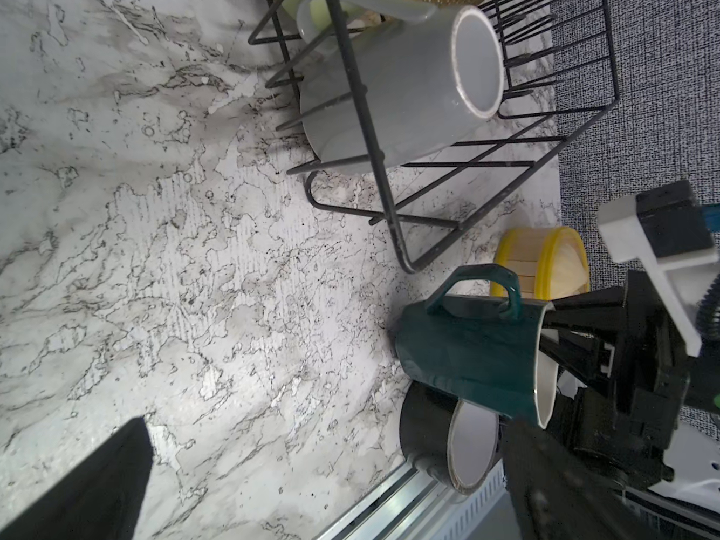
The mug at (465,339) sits 0.21 m from the gripper's fingertips.
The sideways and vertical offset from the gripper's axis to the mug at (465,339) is 0.11 m to the right and 0.10 m down.
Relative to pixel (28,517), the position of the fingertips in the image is higher.
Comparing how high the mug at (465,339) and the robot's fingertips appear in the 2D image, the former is higher.
